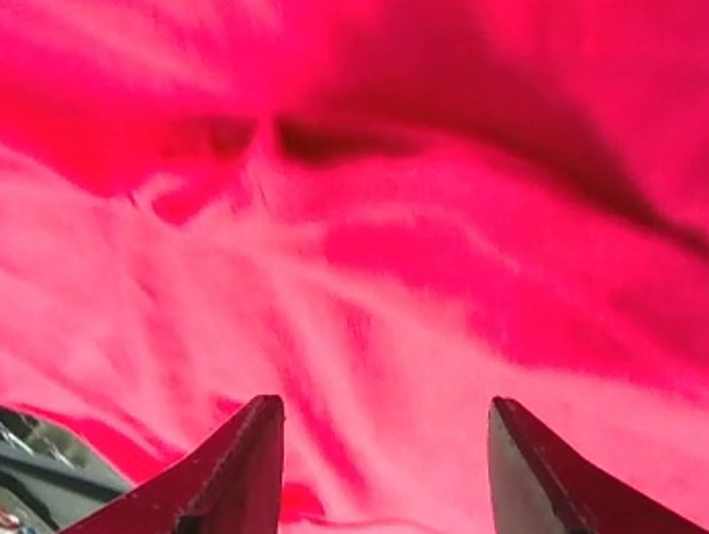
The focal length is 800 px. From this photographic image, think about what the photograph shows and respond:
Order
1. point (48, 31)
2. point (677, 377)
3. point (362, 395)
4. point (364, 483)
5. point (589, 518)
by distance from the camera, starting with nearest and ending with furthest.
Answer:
point (589, 518)
point (677, 377)
point (48, 31)
point (362, 395)
point (364, 483)

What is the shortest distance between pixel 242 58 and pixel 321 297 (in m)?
0.07

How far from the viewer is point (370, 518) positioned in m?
0.31

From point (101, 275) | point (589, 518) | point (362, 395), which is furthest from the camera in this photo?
point (101, 275)

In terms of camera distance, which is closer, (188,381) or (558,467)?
(558,467)

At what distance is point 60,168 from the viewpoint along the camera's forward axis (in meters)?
0.19

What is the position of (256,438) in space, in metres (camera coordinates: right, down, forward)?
(-0.015, 0.026, 0.120)

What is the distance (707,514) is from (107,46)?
18.2cm

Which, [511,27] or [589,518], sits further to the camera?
[511,27]

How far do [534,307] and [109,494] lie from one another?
0.39m

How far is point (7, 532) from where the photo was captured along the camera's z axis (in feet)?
2.06

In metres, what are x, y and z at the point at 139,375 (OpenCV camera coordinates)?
(-0.081, 0.041, 0.305)

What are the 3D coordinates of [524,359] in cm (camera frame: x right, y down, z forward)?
(3.6, 2.0, 17.0)

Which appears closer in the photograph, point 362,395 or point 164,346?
point 362,395

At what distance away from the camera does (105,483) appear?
467 millimetres

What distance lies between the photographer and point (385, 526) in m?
0.31

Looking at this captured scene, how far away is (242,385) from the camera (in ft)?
0.92

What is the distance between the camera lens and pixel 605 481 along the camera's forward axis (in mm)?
98

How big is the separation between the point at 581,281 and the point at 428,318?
3.6cm

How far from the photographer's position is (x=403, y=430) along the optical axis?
251 millimetres

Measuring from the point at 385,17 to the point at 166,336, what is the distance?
168mm

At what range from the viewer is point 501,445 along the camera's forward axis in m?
0.13

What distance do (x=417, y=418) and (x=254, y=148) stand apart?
11.2 centimetres
